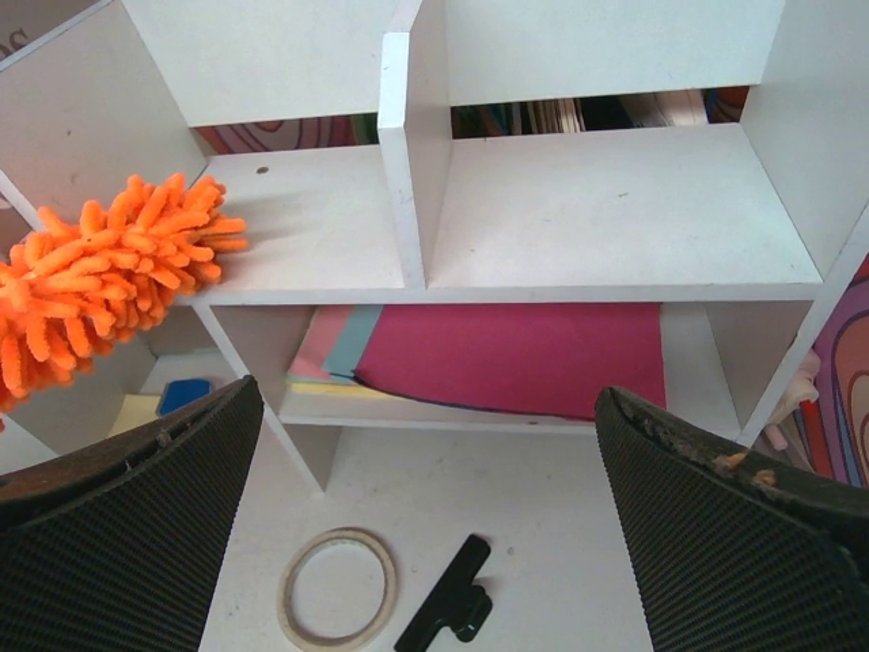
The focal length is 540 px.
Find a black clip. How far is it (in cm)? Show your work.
Position in the image: (456, 605)
Opposite edges: (431, 590), (482, 624)
Apparent span = √((482 - 431)² + (624 - 590)²) = 61 px
Physical span ≈ 4.4 cm
Distance = focal length × physical span / apparent span = 540 × 4.4 / 61 = 39.0 cm
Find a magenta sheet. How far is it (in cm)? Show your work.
Position in the image: (520, 359)
Opposite edges: (360, 361), (661, 361)
Apparent span = 661 - 360 = 301 px
Physical span ≈ 21.0 cm
Distance = focal length × physical span / apparent span = 540 × 21.0 / 301 = 37.7 cm
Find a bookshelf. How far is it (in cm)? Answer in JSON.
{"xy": [735, 224], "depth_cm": 27.3}
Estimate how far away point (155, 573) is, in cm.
9.5
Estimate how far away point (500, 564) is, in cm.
41.5
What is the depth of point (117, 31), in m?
0.31
